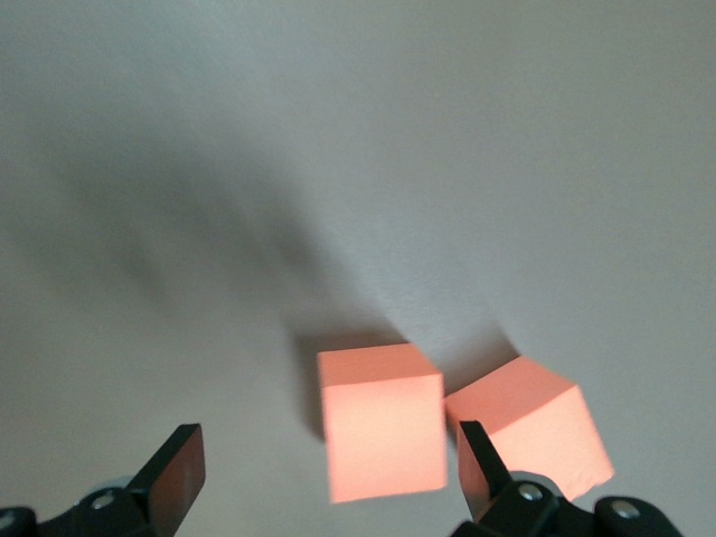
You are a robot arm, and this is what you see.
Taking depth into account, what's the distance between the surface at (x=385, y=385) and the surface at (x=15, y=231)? Around 224mm.
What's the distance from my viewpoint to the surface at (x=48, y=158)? Around 242mm.
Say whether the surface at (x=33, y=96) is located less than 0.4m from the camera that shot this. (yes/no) Yes.
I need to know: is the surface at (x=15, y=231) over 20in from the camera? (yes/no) No.
